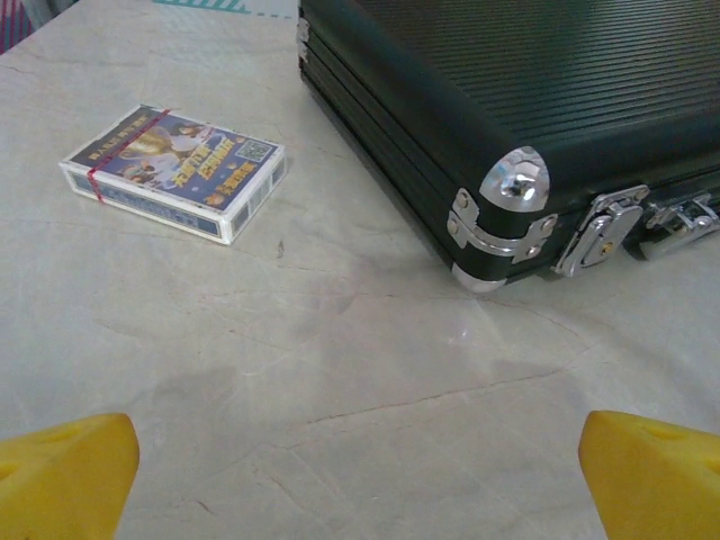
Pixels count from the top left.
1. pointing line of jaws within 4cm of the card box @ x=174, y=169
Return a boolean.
false
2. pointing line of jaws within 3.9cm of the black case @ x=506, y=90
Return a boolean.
false
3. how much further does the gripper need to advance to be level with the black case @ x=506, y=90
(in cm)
11.8cm
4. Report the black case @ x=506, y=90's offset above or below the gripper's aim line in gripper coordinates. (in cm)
6.1cm up
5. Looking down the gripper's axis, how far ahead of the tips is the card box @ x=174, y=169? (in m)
0.139m
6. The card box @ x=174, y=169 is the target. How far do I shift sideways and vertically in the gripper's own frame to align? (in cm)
8.4cm left / 2.5cm up
